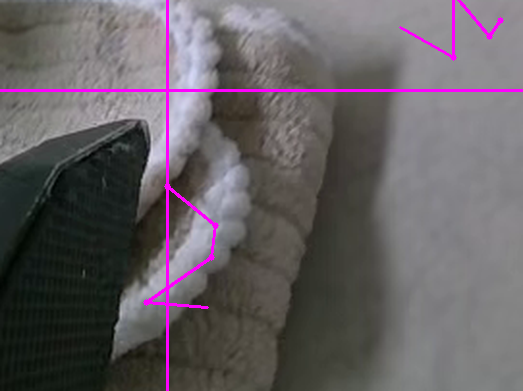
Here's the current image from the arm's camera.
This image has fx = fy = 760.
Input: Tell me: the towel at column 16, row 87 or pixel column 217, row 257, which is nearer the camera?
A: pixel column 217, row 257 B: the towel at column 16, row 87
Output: A
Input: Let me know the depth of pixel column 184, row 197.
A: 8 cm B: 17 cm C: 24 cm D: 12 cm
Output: B
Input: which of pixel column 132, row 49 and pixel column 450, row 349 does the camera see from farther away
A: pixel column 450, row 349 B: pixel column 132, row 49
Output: B
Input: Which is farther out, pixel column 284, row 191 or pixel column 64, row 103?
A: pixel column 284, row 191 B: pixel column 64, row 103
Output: B
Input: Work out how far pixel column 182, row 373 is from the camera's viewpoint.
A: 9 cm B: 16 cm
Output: B
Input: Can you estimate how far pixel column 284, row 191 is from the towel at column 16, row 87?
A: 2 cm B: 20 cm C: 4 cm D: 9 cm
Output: D
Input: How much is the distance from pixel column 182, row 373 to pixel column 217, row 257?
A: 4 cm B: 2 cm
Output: B
